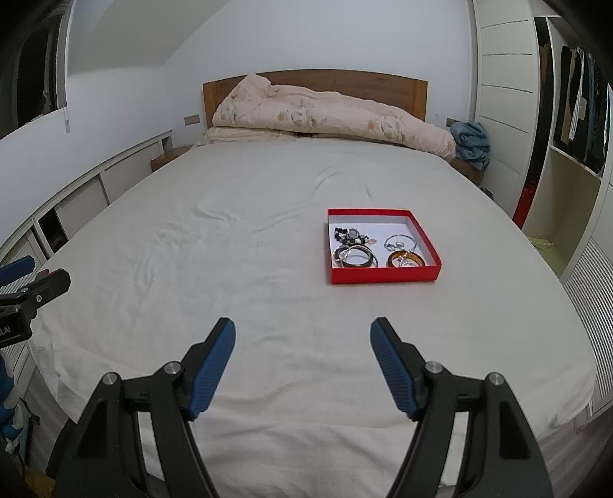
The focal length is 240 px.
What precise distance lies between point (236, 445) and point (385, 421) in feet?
0.580

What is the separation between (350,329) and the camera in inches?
12.94

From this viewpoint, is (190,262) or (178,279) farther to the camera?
(190,262)

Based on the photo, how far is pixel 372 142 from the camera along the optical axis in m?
1.301

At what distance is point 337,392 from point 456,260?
0.380 meters

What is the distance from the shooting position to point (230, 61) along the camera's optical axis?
1373mm

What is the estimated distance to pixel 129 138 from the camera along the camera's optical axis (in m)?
1.298

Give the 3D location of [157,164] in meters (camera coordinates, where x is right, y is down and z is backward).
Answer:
(-1.293, -0.822, -1.669)

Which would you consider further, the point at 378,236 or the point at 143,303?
the point at 378,236

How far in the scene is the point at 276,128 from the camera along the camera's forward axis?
1361 mm

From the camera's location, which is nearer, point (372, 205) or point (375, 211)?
point (375, 211)

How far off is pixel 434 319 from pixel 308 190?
0.527 m

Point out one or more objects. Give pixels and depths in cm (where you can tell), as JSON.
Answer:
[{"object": "red tray", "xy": [383, 274], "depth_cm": 38.4}, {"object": "headboard", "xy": [314, 78], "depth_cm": 142.4}, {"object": "dark bangle", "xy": [356, 259]}]

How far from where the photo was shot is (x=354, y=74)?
1360mm

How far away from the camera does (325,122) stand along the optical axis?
1.264 m

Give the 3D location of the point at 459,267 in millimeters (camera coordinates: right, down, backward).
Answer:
(331, 20, -422)

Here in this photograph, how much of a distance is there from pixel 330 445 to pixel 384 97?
6.568 ft

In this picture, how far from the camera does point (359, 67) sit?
1.342 meters
